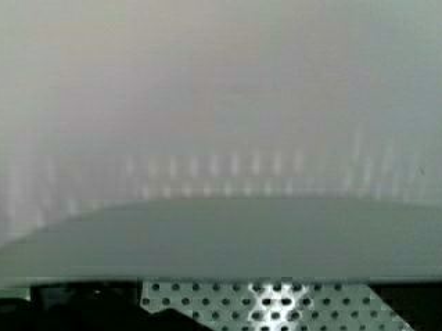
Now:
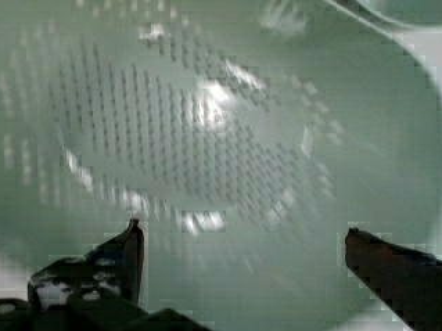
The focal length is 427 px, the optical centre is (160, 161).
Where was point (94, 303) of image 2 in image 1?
on the gripper
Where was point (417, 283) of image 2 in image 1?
on the gripper
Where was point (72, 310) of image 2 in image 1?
on the gripper
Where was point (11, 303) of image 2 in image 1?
on the gripper
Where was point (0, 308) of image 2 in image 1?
on the gripper
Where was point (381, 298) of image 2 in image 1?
on the gripper
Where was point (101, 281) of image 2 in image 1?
on the gripper
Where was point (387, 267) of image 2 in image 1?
on the gripper
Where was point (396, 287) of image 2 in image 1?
on the gripper
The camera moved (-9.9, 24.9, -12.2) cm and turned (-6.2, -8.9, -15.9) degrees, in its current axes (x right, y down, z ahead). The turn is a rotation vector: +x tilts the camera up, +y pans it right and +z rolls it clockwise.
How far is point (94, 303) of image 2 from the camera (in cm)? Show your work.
Match in image 1: it moves with the camera, so can't triangulate
Depth by eye ≈ 9.9 cm
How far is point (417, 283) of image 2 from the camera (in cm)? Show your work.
Match in image 1: it moves with the camera, so can't triangulate
Depth by eye ≈ 12.8 cm
